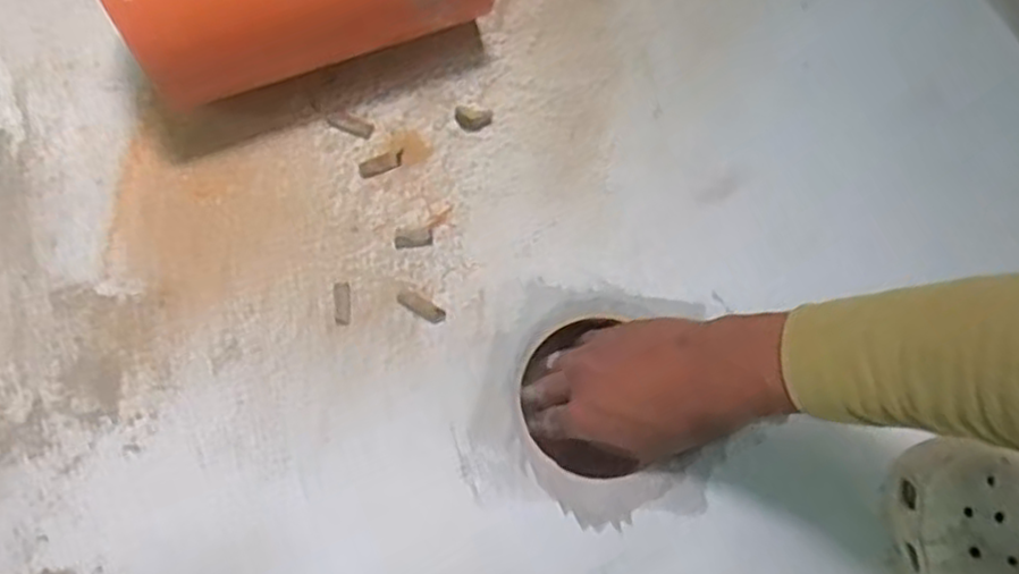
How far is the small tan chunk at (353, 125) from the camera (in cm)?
54.9
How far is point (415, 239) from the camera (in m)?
0.529
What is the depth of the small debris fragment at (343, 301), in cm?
52.3
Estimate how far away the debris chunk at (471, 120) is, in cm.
55.3
